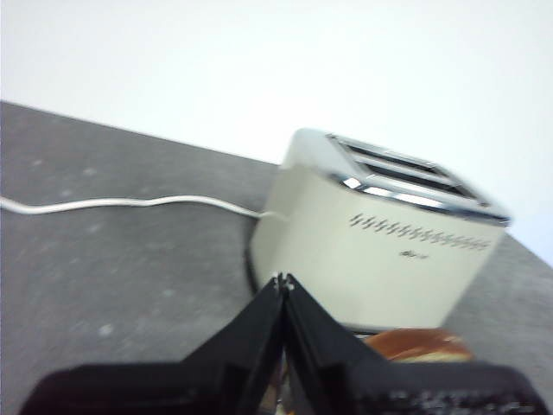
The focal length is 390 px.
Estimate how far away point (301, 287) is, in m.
0.117
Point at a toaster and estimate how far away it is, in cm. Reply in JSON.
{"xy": [386, 237], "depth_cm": 37.1}
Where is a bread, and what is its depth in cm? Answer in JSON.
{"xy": [402, 345], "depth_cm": 24.6}
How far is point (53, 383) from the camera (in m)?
0.055
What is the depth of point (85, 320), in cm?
34.1
